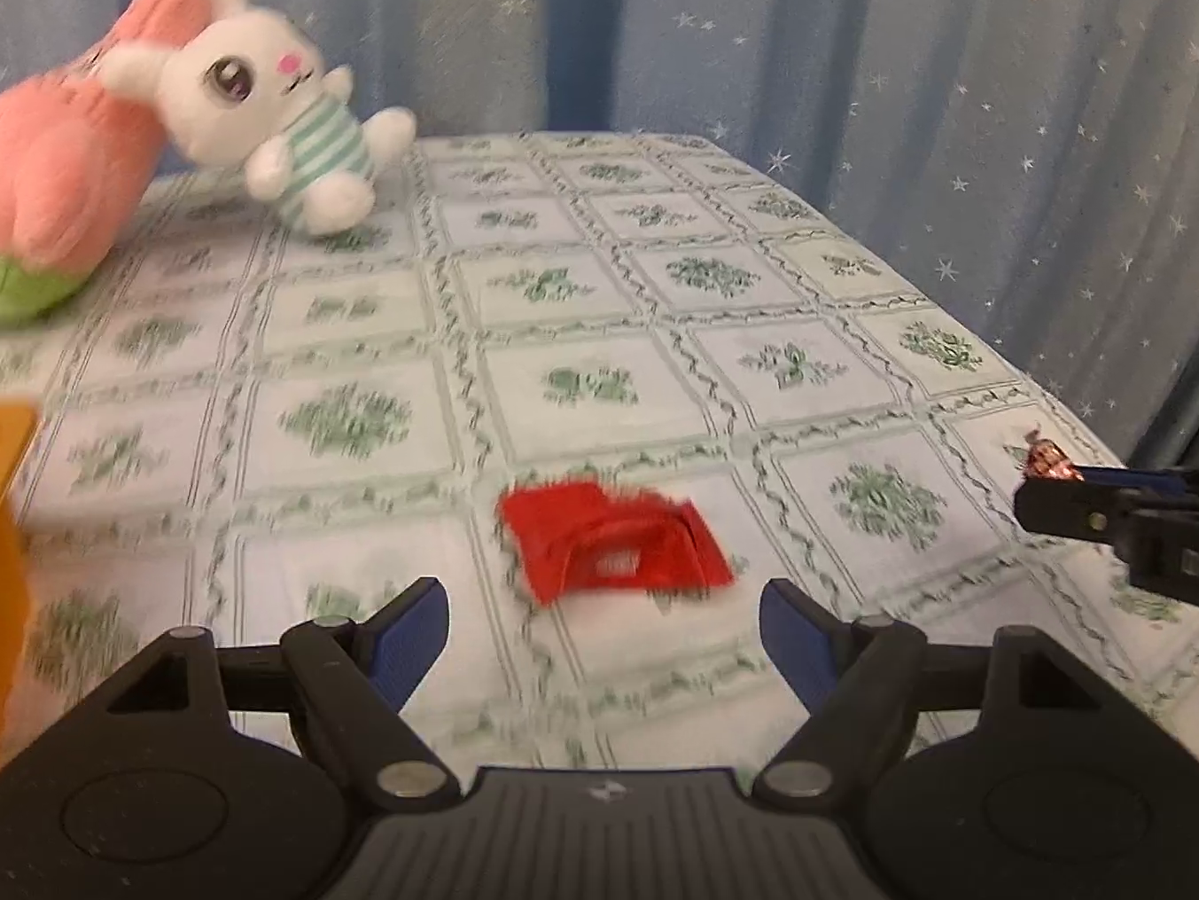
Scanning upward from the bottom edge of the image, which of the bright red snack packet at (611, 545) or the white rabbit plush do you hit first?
the bright red snack packet
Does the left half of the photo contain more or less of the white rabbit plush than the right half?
more
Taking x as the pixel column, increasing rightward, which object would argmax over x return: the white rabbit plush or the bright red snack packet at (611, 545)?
the bright red snack packet
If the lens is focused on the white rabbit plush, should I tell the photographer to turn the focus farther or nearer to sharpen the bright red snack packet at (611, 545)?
nearer
